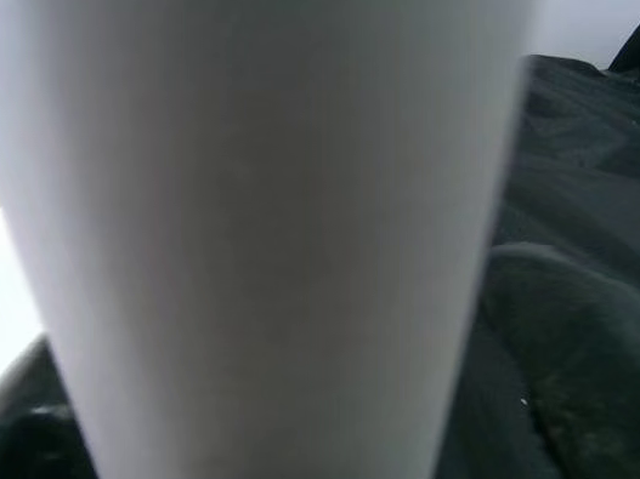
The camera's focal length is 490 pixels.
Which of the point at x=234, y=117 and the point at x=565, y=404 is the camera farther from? the point at x=565, y=404
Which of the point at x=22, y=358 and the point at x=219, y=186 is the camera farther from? the point at x=22, y=358
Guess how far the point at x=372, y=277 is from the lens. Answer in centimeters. 4.7 cm
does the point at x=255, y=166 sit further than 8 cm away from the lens no
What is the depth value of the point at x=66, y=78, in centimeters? 4.7 cm
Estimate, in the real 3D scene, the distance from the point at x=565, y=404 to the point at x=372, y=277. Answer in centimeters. 3.6 cm
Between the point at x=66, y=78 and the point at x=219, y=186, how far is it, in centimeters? 2.2 cm
